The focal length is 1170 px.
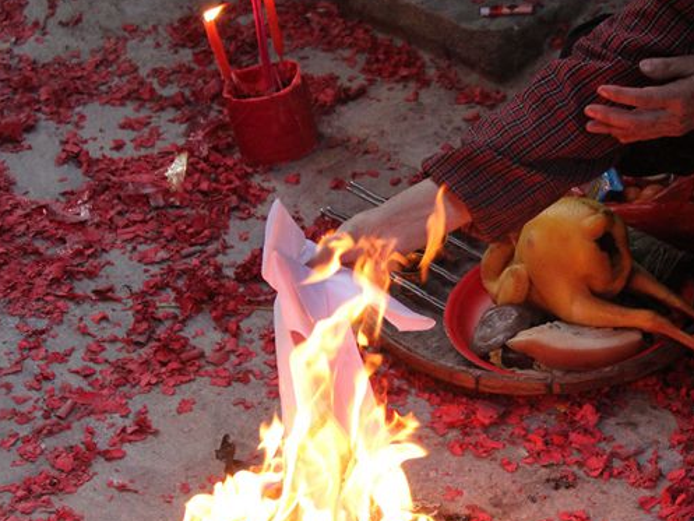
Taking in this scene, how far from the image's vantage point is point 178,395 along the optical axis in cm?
313

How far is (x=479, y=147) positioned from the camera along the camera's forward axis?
97.8 inches

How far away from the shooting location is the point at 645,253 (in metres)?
3.14

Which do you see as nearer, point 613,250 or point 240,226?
point 613,250

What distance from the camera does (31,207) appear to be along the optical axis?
4.00 m

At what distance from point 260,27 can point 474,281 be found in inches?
47.0

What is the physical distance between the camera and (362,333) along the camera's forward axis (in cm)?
305

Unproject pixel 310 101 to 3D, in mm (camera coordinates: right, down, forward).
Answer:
(-122, -547, 4097)

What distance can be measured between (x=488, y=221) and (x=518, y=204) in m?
0.08

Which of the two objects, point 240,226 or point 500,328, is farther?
point 240,226

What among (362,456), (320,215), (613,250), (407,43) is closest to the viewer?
(362,456)

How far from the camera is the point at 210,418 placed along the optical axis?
3.04 meters

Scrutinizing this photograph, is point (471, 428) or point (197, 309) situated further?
point (197, 309)

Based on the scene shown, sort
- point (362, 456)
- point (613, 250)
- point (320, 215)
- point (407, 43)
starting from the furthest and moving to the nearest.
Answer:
point (407, 43)
point (320, 215)
point (613, 250)
point (362, 456)

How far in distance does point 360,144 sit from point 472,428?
4.97 feet

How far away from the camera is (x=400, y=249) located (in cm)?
248

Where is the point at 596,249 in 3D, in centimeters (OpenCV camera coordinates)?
(61, -3, 282)

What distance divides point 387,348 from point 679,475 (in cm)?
83

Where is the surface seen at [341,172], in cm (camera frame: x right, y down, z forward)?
(-2, -30, 398)

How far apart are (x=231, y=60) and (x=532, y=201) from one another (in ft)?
8.01

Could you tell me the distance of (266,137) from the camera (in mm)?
4010

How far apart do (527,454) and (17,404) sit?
1377mm

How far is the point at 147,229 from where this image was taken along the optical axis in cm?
379
